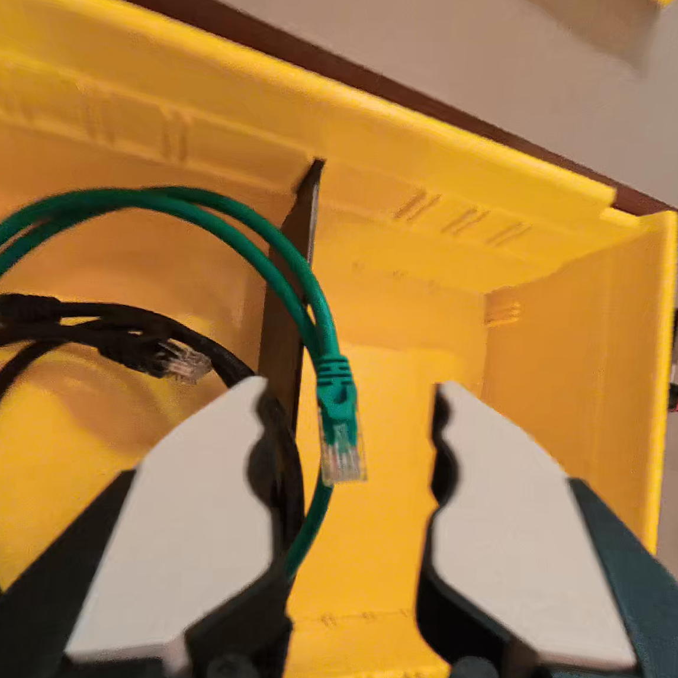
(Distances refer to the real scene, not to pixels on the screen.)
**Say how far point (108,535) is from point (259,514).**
~25 mm.

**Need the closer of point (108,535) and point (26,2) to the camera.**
Point (108,535).

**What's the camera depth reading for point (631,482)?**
~185 mm.

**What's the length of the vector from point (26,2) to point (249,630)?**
~151 mm.

